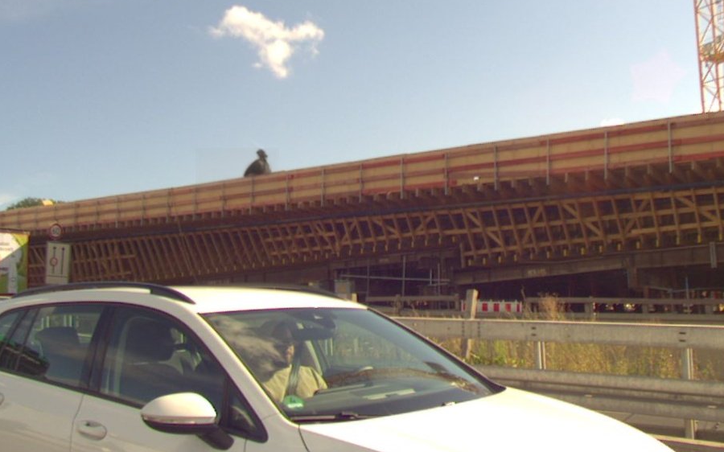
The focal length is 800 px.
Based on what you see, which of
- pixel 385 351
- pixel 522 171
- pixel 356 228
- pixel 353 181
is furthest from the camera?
pixel 356 228

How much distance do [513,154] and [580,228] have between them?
5.26m

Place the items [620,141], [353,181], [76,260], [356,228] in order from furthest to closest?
[76,260], [356,228], [353,181], [620,141]

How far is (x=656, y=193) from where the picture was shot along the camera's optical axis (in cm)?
2455

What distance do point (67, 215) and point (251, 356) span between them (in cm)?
3850

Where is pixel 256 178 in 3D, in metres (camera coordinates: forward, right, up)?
(32.40, -4.29, 1.83)

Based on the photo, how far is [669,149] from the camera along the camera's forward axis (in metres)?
22.5

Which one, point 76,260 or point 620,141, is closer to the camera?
point 620,141

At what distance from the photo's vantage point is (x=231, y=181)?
109 feet

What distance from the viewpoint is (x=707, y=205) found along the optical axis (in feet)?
86.8

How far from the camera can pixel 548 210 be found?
28.7m

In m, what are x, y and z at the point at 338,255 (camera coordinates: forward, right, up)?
(32.30, -0.97, -1.17)

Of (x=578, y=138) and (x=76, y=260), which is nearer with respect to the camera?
(x=578, y=138)

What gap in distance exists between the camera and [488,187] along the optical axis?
26434 mm

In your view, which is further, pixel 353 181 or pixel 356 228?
pixel 356 228

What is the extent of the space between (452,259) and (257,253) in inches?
393

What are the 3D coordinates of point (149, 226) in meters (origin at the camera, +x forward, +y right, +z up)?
(36.59, -9.76, -0.04)

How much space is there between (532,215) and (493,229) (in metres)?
2.16

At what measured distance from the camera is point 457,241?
2919cm

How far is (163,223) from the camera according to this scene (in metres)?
35.9

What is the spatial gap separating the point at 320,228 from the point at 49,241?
13.1m

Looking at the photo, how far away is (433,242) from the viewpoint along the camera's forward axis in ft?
99.2

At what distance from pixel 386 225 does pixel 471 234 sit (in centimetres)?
466
